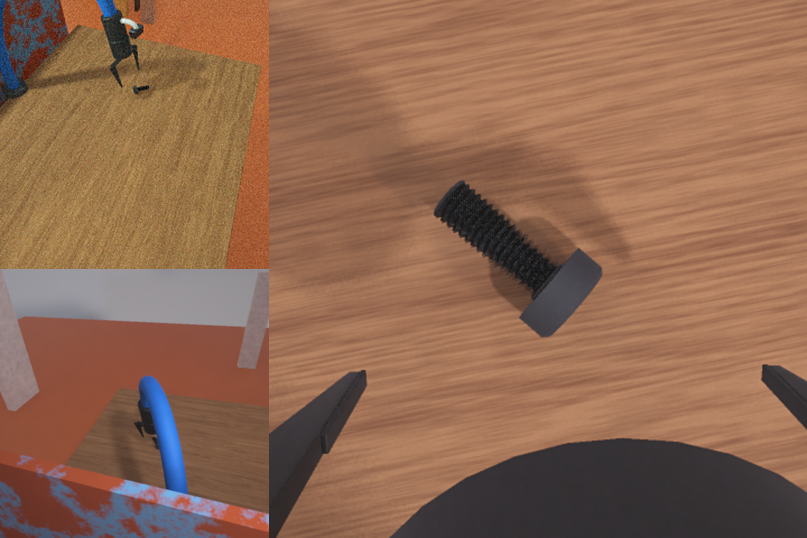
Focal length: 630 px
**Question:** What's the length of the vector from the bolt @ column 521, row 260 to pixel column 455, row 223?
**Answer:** Close to 1.0 inches.

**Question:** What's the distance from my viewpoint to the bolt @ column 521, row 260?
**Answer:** About 8.0 inches.

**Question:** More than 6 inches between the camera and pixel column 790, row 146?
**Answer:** Yes

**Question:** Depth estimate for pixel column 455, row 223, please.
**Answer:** Looks like 8.0 inches.

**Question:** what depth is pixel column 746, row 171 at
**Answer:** It's 9.0 inches away.

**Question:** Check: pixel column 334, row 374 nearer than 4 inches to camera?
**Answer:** No

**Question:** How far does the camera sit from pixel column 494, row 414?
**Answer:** 8.7 inches or so.

